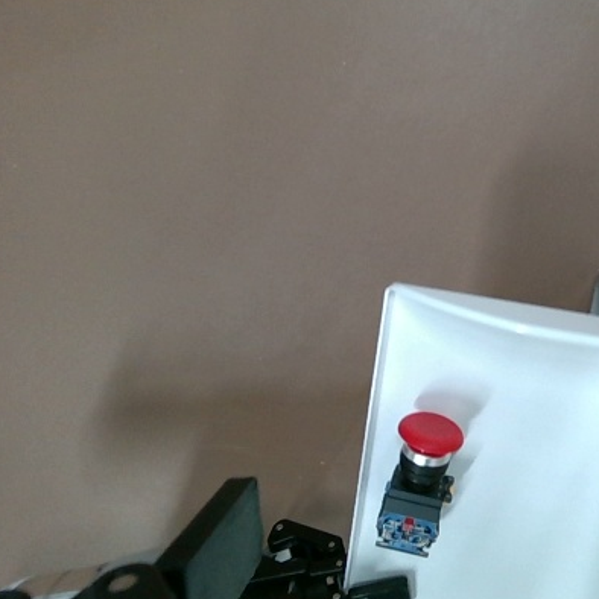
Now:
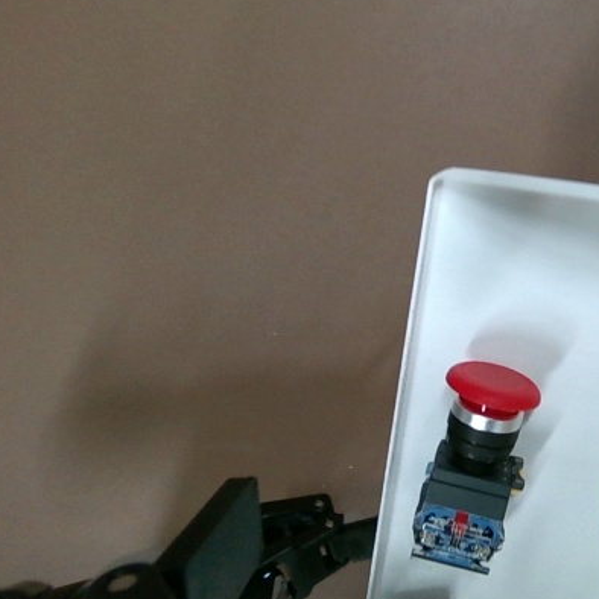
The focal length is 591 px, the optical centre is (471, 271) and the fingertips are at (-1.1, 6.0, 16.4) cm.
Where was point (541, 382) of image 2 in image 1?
[466, 426]
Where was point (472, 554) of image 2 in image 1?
[416, 544]
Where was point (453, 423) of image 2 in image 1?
[403, 459]
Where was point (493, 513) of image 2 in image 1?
[430, 517]
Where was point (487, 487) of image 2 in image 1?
[426, 501]
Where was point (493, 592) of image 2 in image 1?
[432, 568]
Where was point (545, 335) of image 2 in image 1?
[468, 394]
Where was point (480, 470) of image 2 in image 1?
[421, 489]
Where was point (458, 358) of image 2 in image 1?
[408, 409]
